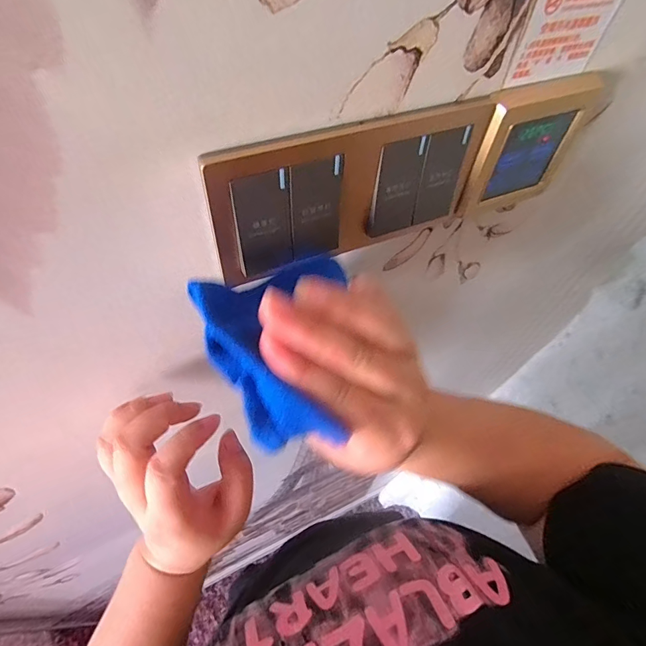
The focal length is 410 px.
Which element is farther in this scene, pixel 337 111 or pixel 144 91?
pixel 337 111

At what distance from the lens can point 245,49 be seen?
6.25 inches

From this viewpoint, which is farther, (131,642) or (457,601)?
(131,642)

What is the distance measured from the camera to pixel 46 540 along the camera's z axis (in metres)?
0.437

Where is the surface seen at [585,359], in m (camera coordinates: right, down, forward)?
(0.413, 0.057, 0.639)

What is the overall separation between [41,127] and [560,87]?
27.4 centimetres

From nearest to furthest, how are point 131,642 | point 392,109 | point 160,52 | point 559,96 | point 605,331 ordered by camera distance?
1. point 160,52
2. point 392,109
3. point 559,96
4. point 131,642
5. point 605,331

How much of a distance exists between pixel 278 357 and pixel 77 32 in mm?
129

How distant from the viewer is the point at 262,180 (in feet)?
0.651

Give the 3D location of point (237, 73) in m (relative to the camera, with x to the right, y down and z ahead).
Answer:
(-0.035, -0.101, 0.165)

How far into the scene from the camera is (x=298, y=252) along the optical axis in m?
0.242

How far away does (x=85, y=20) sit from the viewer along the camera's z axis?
0.429 ft

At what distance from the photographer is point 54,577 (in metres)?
0.529

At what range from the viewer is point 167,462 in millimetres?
230

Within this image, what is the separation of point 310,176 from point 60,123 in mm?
109

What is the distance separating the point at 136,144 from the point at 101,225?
45 mm

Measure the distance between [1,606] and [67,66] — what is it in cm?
66.0

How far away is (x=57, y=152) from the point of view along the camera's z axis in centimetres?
15.6

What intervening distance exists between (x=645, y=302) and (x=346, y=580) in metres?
0.544

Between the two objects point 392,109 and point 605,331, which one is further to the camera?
point 605,331

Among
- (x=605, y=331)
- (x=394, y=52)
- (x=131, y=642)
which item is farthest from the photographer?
(x=605, y=331)

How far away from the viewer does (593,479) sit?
12.34 inches

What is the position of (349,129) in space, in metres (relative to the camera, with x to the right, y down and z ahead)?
(0.014, -0.098, 0.205)
